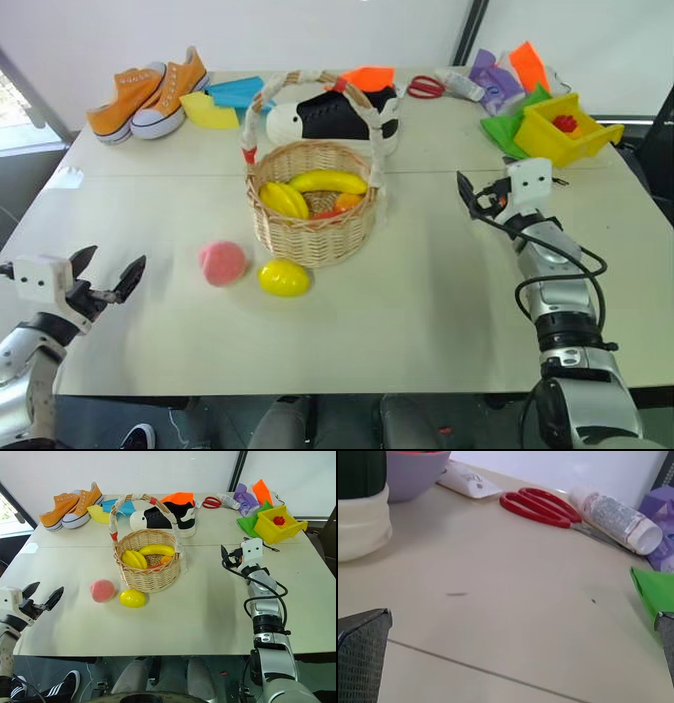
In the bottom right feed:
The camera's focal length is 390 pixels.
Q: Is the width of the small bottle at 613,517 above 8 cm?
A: Nope
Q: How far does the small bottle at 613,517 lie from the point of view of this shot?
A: 0.440 m
